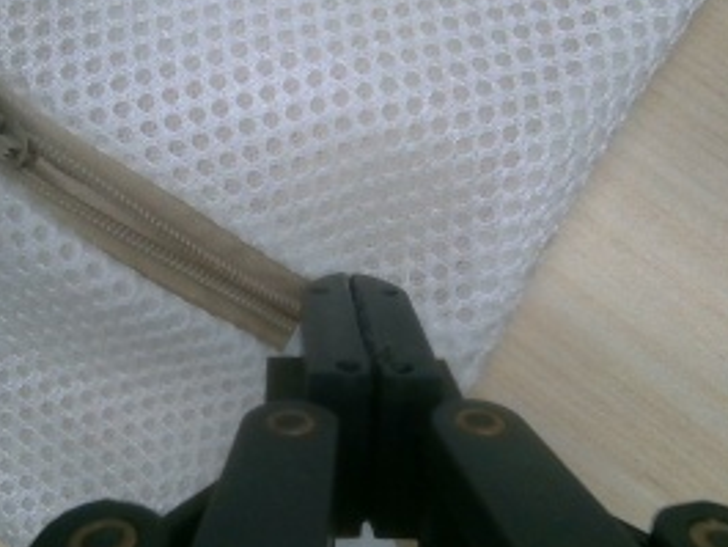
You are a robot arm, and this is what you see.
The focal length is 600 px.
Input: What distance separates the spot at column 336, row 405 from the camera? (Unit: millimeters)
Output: Roughly 67mm.
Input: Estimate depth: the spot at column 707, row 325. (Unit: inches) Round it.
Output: Roughly 5in.
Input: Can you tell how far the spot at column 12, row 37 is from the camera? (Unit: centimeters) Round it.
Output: Roughly 11cm.
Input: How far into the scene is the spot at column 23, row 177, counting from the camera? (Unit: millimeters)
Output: Roughly 106mm.
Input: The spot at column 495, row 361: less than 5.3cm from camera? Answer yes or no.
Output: No.
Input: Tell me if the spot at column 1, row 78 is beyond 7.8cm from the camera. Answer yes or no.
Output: Yes.
